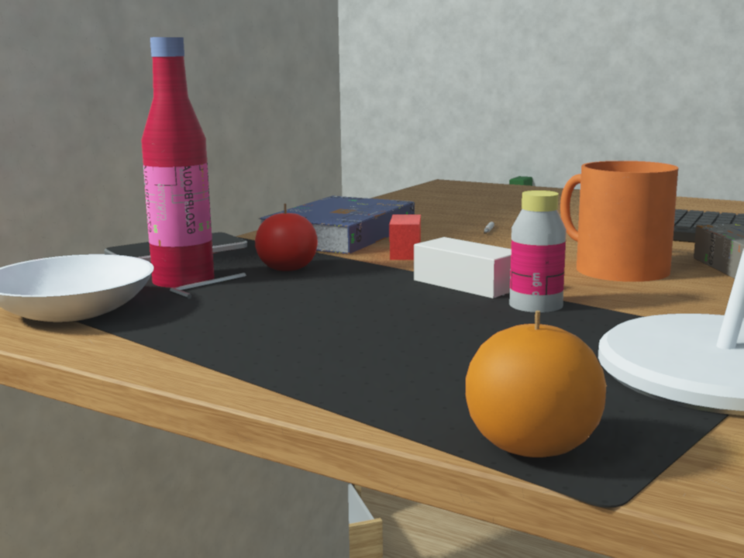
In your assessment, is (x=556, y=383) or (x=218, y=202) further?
(x=218, y=202)

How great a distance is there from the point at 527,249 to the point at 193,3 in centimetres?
74.0

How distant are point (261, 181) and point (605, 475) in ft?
3.44

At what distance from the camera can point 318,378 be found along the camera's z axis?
60.1cm

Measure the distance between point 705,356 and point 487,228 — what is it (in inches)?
20.10

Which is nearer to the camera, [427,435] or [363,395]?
[427,435]

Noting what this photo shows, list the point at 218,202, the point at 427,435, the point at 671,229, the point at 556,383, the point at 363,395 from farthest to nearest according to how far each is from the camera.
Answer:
the point at 218,202, the point at 671,229, the point at 363,395, the point at 427,435, the point at 556,383

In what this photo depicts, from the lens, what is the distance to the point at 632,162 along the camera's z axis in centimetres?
89.8

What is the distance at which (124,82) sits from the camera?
3.793 feet

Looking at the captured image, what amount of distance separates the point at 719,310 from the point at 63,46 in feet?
2.65

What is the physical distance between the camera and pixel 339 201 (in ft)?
3.66

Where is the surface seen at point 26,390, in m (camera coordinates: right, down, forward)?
(-0.261, 0.084, 0.660)

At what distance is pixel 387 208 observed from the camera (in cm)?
106.3

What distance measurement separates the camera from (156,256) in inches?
32.91

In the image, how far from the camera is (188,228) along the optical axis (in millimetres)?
826

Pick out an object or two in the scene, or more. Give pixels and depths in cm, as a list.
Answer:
- hex key [204, 284]: 83.7 cm
- box [463, 266]: 80.3 cm

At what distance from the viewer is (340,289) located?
823 mm

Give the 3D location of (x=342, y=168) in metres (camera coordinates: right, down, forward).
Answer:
(-0.113, -0.429, 3.397)
